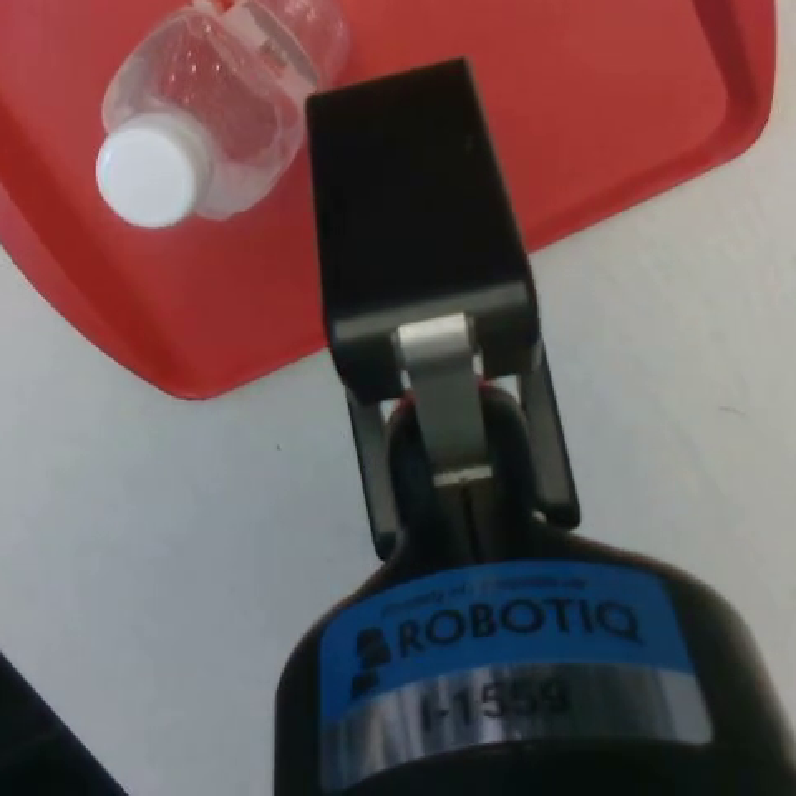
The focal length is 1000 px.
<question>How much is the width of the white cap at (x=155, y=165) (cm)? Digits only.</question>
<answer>3.4</answer>
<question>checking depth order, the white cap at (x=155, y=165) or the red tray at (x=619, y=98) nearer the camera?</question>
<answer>white cap</answer>
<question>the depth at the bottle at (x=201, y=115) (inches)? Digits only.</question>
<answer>13.0</answer>
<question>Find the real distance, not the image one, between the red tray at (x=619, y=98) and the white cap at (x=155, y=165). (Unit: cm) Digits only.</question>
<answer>27.3</answer>
